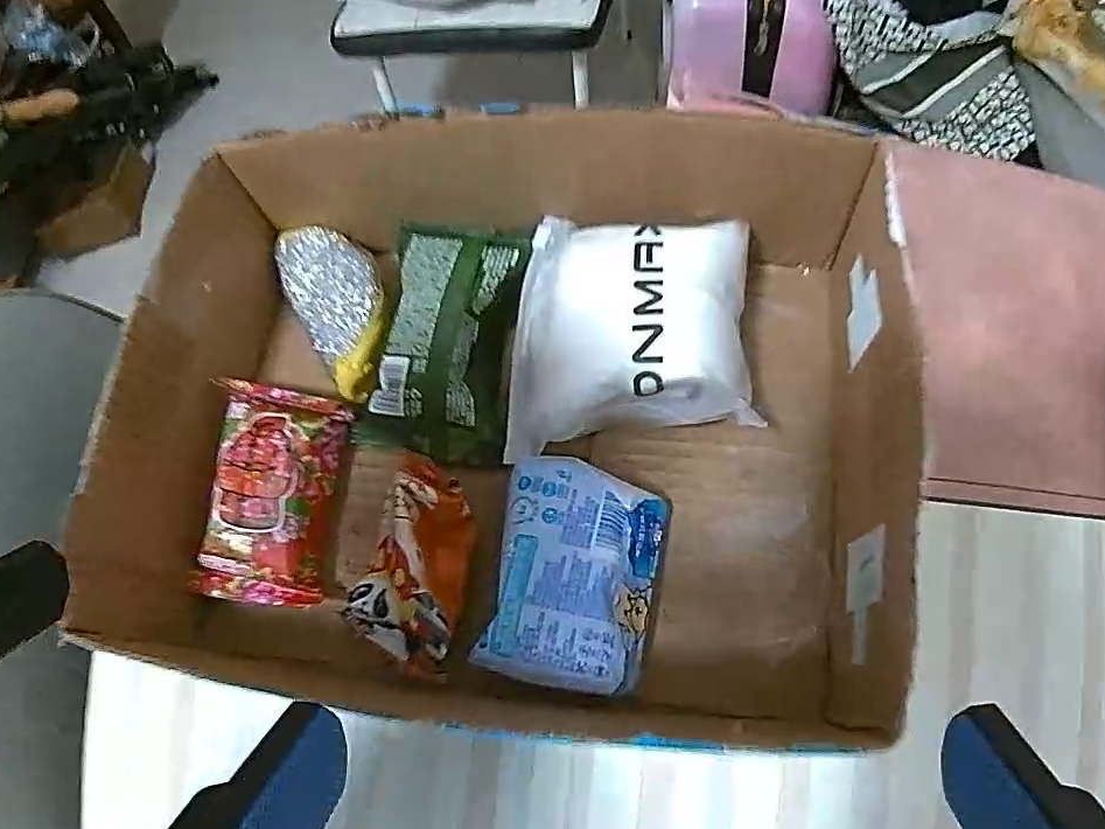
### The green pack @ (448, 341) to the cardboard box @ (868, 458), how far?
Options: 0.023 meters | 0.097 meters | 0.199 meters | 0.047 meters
0.199 meters

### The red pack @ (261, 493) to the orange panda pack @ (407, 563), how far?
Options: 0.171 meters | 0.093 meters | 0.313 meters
0.093 meters

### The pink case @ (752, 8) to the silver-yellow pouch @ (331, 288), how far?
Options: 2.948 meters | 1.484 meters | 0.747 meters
0.747 meters

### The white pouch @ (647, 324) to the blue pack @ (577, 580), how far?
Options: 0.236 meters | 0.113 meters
0.113 meters

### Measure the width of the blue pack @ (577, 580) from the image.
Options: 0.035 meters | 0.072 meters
0.072 meters

